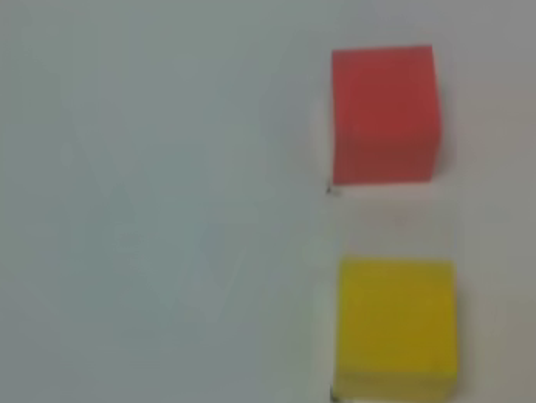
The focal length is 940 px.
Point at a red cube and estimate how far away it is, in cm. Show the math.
Location: (384, 112)
Edges: (386, 49), (388, 184)
Span in the image = √((388 − 386)² + (184 − 49)²) = 135 px
Physical span ≈ 5.5 cm
Depth = focal length × physical span / span in the image = 940 × 5.5 / 135 = 38.3 cm
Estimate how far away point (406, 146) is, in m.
0.37
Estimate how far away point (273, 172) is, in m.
0.41
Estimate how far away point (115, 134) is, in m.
0.43
